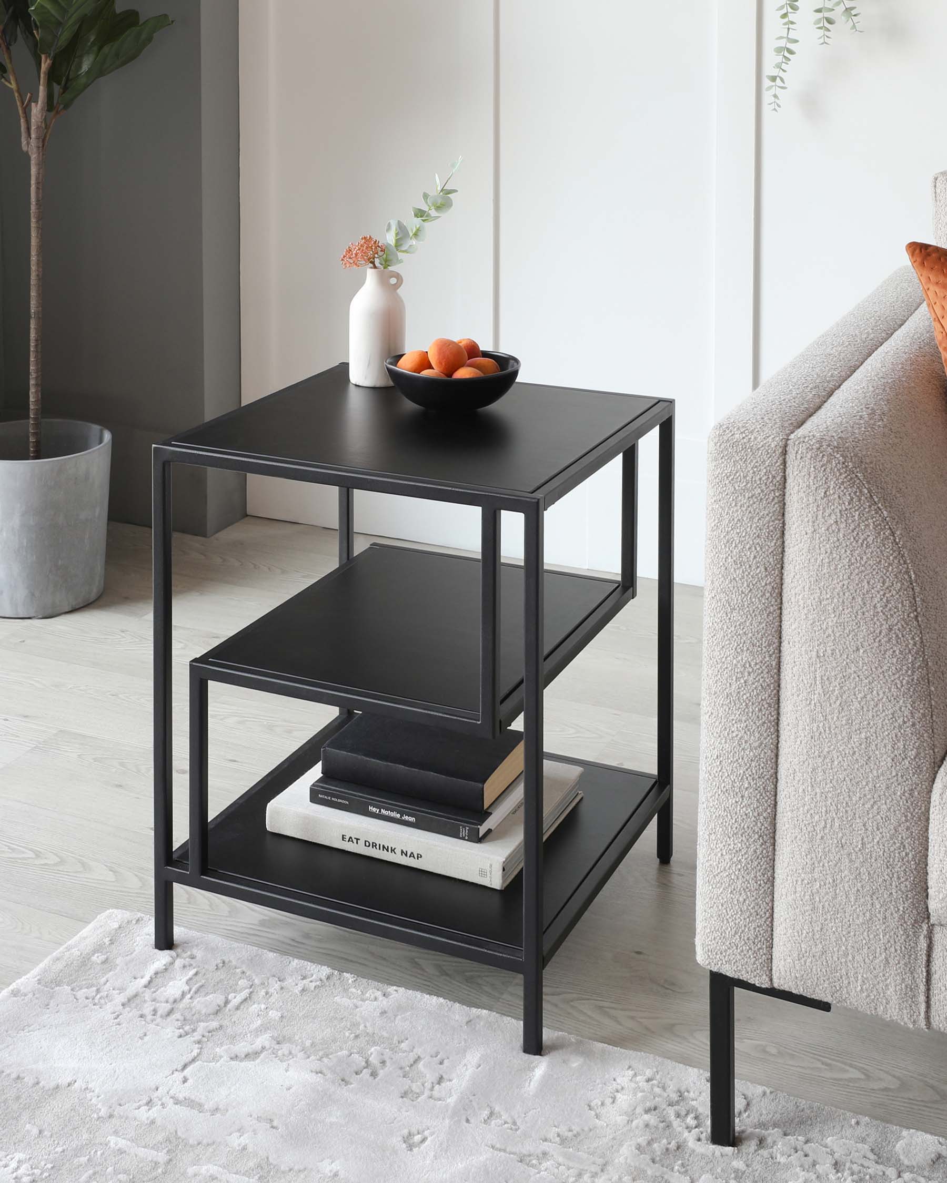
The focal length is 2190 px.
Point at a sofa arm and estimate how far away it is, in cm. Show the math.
Location: (756, 634)
Opposite edges: (709, 966), (887, 279)
Size in the image = sqrt((887 - 709)**2 + (966 - 279)**2) = 710 px
Real size ~ 61.7 cm
Distance from the camera = focal length * real size / size in the image = 2190 * 61.7 / 710 = 190.3 cm
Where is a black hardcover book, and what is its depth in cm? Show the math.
Location: (415, 809)
Opposite edges: (309, 795), (505, 816)
Size in the image = sqrt((505 - 309)**2 + (816 - 795)**2) = 197 px
Real size ~ 20.3 cm
Distance from the camera = focal length * real size / size in the image = 2190 * 20.3 / 197 = 225.7 cm
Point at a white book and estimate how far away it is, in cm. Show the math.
Location: (418, 843)
Opposite edges: (267, 828), (551, 830)
Size in the image = sqrt((551 - 267)**2 + (830 - 828)**2) = 284 px
Real size ~ 29.3 cm
Distance from the camera = focal length * real size / size in the image = 2190 * 29.3 / 284 = 225.9 cm
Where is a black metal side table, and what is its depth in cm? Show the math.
Location: (424, 654)
Opposite edges: (395, 938), (443, 418)
Size in the image = sqrt((443 - 395)**2 + (938 - 418)**2) = 522 px
Real size ~ 52.7 cm
Distance from the camera = focal length * real size / size in the image = 2190 * 52.7 / 522 = 221.1 cm
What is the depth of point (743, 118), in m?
3.061
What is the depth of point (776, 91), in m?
3.032
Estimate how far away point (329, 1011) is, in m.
2.196
